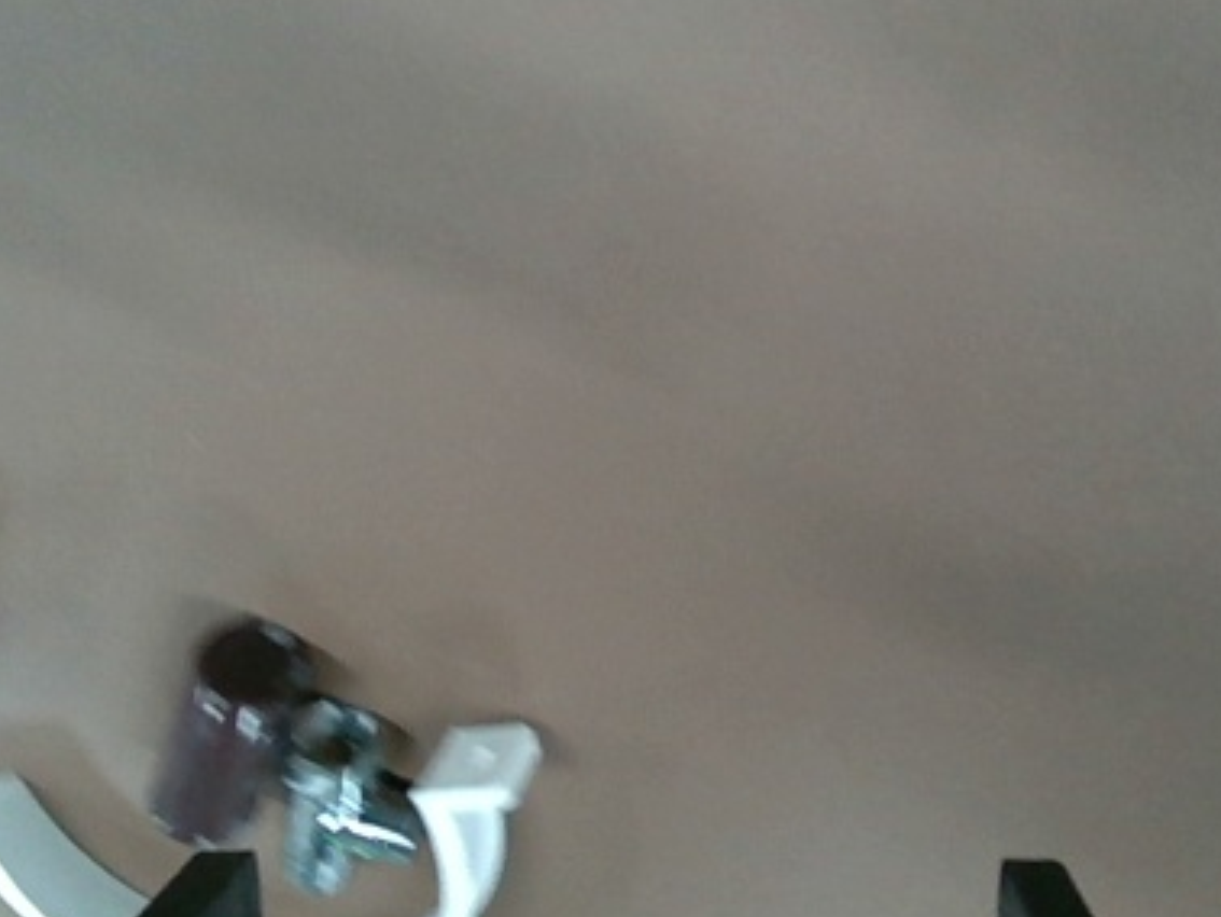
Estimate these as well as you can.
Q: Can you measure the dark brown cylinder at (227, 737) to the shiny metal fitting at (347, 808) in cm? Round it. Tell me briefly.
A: Somewhere around 4 cm.
